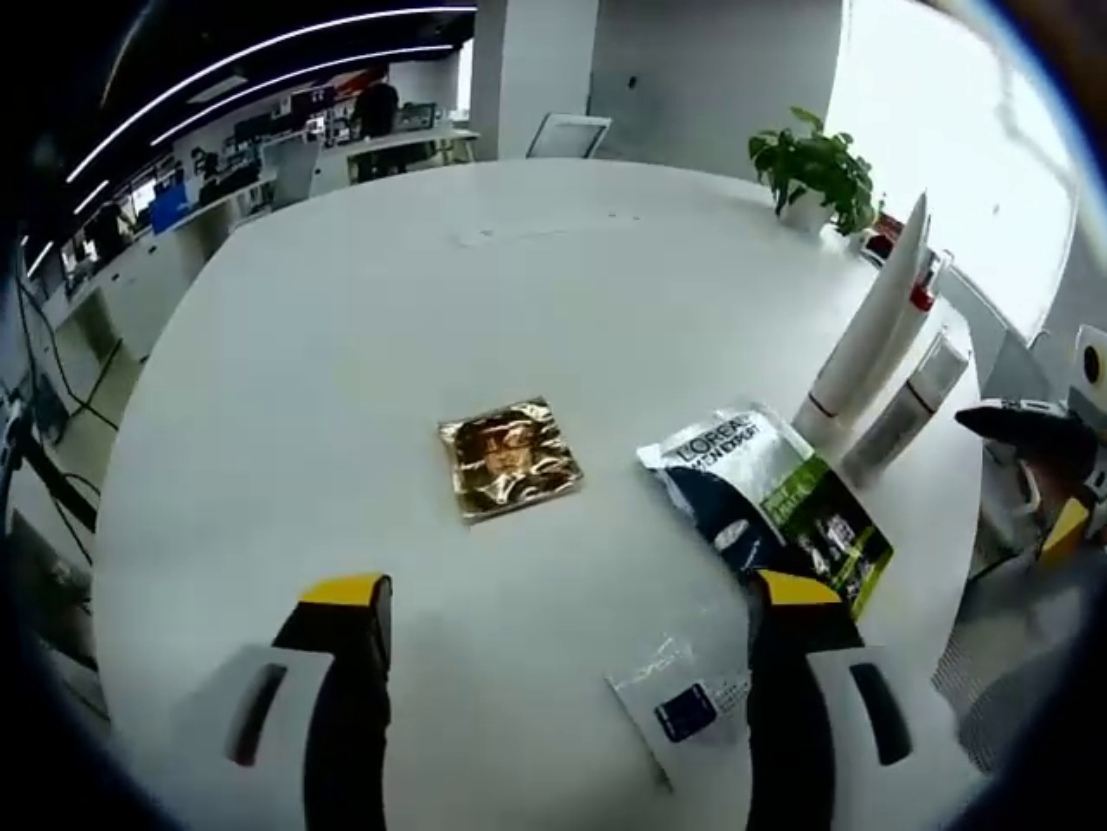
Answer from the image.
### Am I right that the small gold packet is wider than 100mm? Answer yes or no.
No.

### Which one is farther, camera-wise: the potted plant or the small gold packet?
Between the potted plant and the small gold packet, the more distant from the lens is the potted plant.

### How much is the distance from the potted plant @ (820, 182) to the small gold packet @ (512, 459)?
The small gold packet @ (512, 459) lies at a distance from the potted plant @ (820, 182) of about 927mm.

